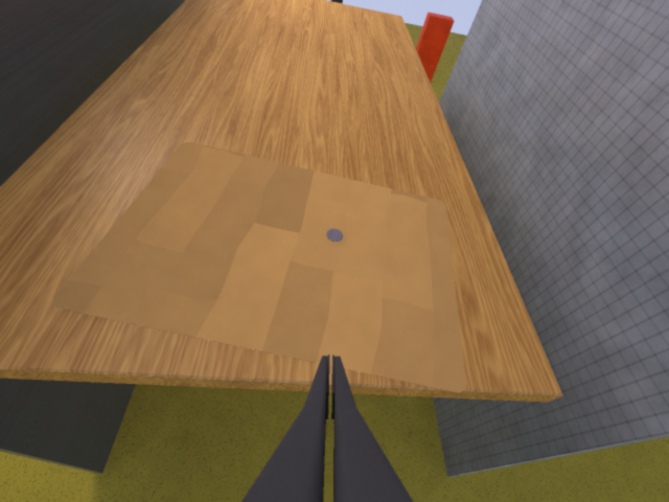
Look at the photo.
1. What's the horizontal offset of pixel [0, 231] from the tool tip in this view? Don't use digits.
left thirty-seven centimetres
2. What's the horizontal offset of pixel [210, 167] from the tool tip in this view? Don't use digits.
left eighteen centimetres
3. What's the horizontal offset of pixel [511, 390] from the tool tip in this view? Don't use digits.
right nineteen centimetres
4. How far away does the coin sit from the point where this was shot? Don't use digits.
forty-three centimetres
